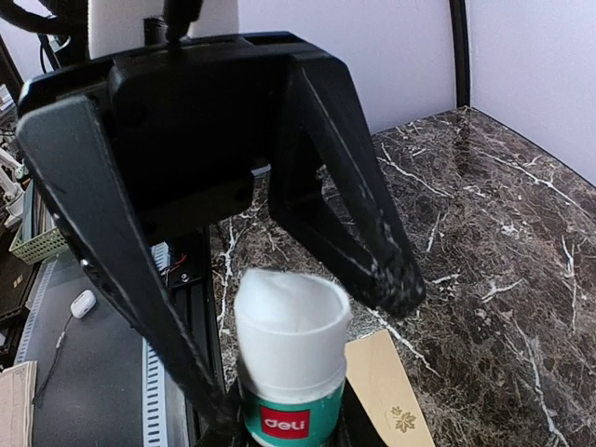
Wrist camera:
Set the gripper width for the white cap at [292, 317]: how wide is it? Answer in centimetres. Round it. Looks like 2 centimetres.
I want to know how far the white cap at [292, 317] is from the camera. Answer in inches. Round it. 2 inches.
